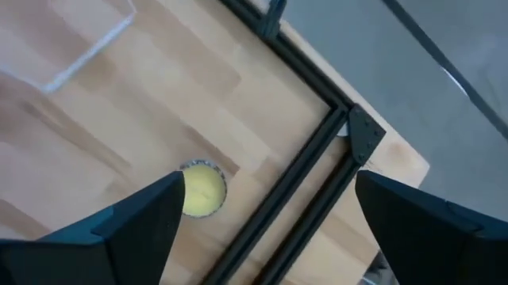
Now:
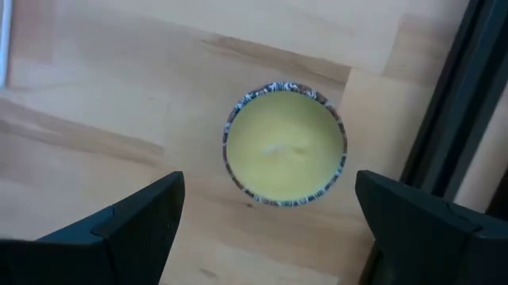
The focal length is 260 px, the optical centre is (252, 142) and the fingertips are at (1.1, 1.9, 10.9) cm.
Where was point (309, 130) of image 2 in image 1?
[213, 188]
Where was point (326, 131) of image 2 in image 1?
[219, 191]
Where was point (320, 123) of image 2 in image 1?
[219, 187]
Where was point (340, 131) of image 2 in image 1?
[224, 192]
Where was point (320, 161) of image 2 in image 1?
[212, 203]
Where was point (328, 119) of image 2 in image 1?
[222, 186]
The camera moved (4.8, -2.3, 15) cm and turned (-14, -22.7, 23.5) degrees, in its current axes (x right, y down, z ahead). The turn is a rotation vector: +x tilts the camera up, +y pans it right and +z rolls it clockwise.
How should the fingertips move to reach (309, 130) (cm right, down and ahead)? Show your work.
Match in image 1: (213, 188)
Lens distortion: small, but the parallax is too slight for a reliable depth
Depth by eye ≈ 12.4 cm
Right of the camera = (x − centre x) × depth ÷ focal length = (309 − 252) × 12.4 ÷ 260 = 2.7 cm
Down from the camera = (y − centre y) × depth ÷ focal length = (130 − 142) × 12.4 ÷ 260 = -0.6 cm
From the fingertips = (right, down, depth) − fingertips = (2.7, -0.6, 12.4) − (1.1, 1.9, 10.9) = (1.6, -2.5, 1.5) cm
Is that point where the fingertips would close? no
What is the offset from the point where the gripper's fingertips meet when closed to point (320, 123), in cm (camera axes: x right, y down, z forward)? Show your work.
Match in image 1: (219, 187)
Lens distortion: small, but the parallax is too slight for a reliable depth
Depth by eye ≈ 12.1 cm
Right of the camera = (x − centre x) × depth ÷ focal length = (320 − 252) × 12.1 ÷ 260 = 3.2 cm
Down from the camera = (y − centre y) × depth ÷ focal length = (123 − 142) × 12.1 ÷ 260 = -0.9 cm
From the fingertips = (right, down, depth) − fingertips = (3.2, -0.9, 12.1) − (1.1, 1.9, 10.9) = (2.1, -2.8, 1.2) cm
Is that point where the fingertips would close? no
